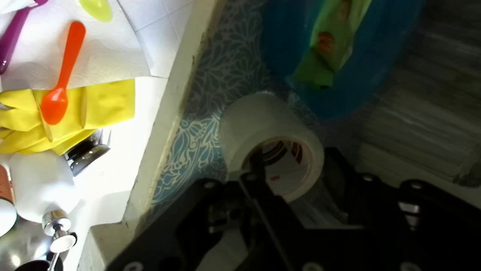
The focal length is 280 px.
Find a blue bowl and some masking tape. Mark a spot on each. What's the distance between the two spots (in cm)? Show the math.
Blue bowl: at (282, 49), depth ≈ 16.2 cm
Masking tape: at (247, 117), depth ≈ 17.2 cm
Offset in the image plane ≈ 4.4 cm
Depth offset = 17.2 - 16.2 = 1.0 cm
Total distance = √(offset in the image plane² + depth offset²) = √(4.4² + 1.0²) = 4.5 cm
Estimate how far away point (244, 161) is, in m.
0.161
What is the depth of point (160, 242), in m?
0.086
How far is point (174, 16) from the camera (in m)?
0.507
